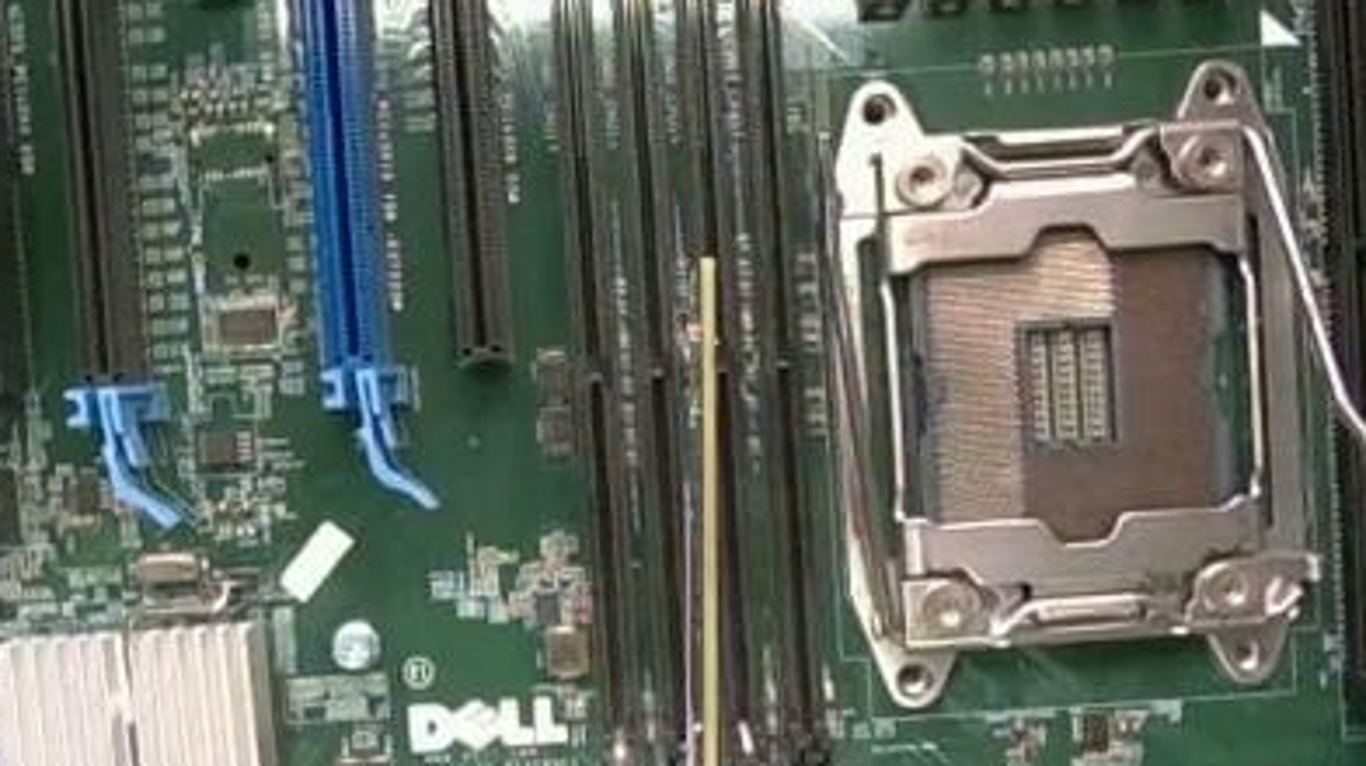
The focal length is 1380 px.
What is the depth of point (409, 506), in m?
0.231
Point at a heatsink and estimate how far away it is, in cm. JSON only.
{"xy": [137, 760], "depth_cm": 22.6}
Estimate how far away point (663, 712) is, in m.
0.228
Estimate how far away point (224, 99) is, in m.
0.229
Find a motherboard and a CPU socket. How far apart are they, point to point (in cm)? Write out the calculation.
Motherboard: at (684, 116), depth ≈ 22.6 cm
CPU socket: at (1064, 377), depth ≈ 22.6 cm
Gap in the image plane ≈ 7.6 cm
Depth gap = 22.6 - 22.6 = 0.0 cm
Distance = √(gap in the image plane² + depth gap²) = √(7.6² + 0.0²) = 7.6 cm
